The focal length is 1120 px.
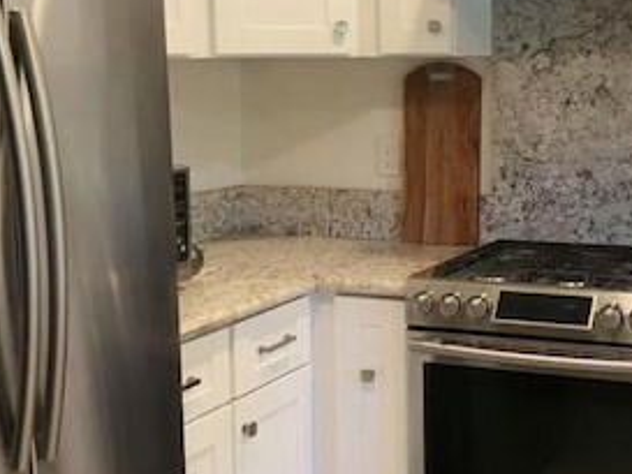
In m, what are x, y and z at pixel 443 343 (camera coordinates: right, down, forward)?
(0.32, 0.27, 2.79)

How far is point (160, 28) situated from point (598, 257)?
1467 mm

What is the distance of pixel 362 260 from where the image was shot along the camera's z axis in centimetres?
320

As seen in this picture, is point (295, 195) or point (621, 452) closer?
point (621, 452)

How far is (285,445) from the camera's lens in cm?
293

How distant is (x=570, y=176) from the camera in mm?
3222

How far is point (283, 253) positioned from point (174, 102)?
575 millimetres

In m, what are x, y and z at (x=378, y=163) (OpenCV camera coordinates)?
(0.20, -0.24, 3.55)

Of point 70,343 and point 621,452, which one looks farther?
point 621,452

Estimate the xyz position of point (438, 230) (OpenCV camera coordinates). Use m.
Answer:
(0.38, -0.02, 3.45)

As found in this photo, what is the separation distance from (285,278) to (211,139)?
817mm

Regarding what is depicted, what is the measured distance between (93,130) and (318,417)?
1.35 metres

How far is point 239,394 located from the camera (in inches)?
107

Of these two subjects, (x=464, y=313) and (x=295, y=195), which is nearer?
(x=464, y=313)

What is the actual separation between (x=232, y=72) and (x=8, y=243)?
204 cm

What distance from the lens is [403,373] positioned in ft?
9.49

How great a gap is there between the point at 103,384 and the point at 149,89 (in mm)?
532

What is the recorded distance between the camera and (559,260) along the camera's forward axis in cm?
300

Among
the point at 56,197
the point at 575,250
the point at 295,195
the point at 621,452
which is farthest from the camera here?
the point at 295,195

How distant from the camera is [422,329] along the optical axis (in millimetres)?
2832

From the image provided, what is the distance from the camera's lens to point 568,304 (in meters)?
2.61

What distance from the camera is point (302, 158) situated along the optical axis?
3681mm

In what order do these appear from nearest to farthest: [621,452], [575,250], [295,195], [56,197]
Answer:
[56,197]
[621,452]
[575,250]
[295,195]
